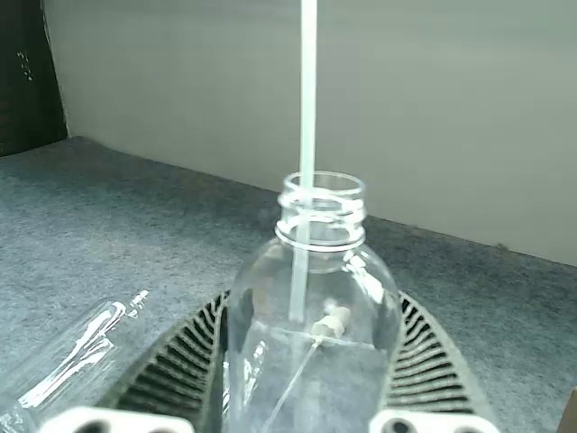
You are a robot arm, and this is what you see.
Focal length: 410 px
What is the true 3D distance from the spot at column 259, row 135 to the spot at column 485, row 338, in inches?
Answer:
14.2 inches.
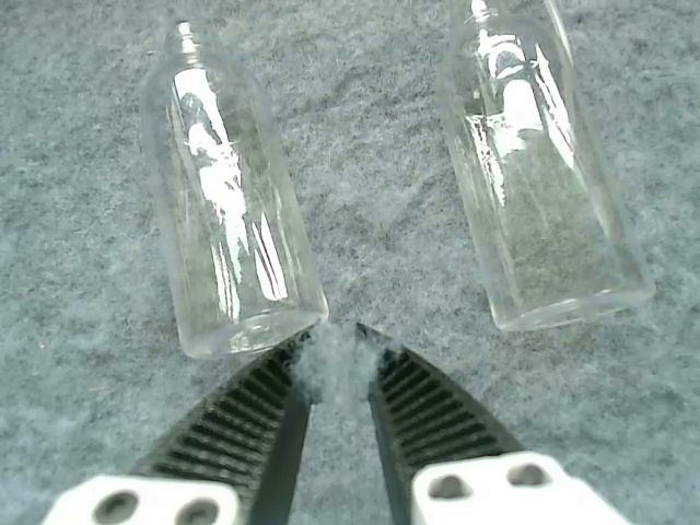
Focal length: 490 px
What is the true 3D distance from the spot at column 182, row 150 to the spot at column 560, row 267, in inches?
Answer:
4.9 inches.
